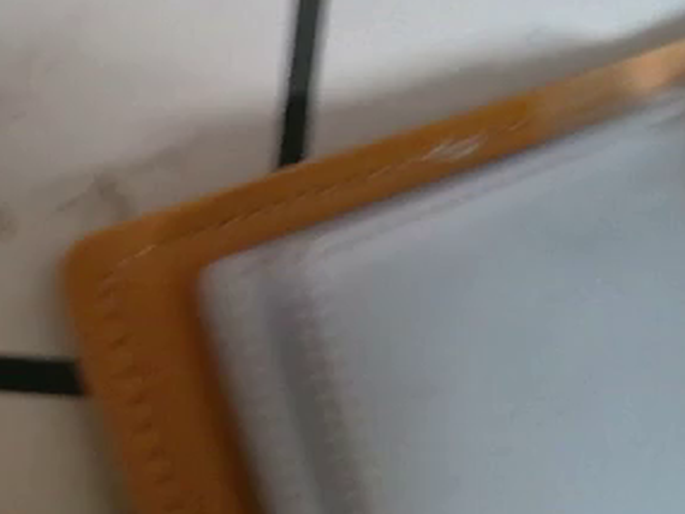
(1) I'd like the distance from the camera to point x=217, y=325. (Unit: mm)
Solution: I'd estimate 95mm.
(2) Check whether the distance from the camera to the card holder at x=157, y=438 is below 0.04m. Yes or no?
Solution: no
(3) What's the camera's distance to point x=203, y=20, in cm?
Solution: Close to 10.2cm.
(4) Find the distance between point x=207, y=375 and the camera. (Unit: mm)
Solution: That's 96mm.
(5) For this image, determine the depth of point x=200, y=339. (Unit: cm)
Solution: 9.5cm.
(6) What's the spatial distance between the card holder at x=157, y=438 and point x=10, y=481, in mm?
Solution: My estimate is 16mm.
